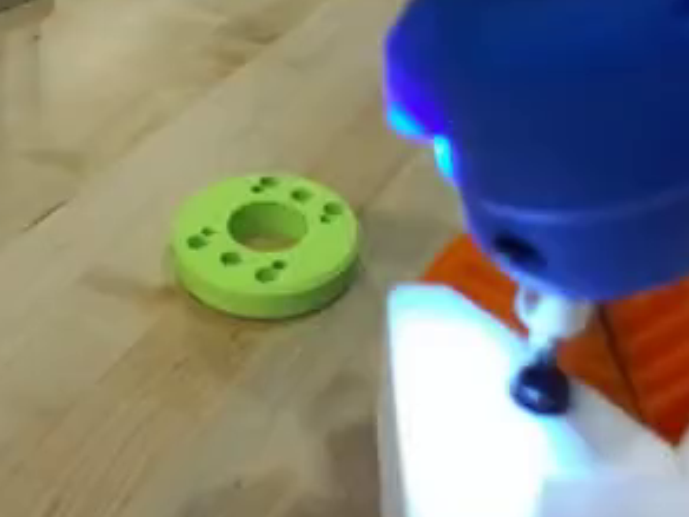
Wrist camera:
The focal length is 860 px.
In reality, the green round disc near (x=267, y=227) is 3 inches wide.
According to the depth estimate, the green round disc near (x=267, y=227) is 17 inches from the camera.
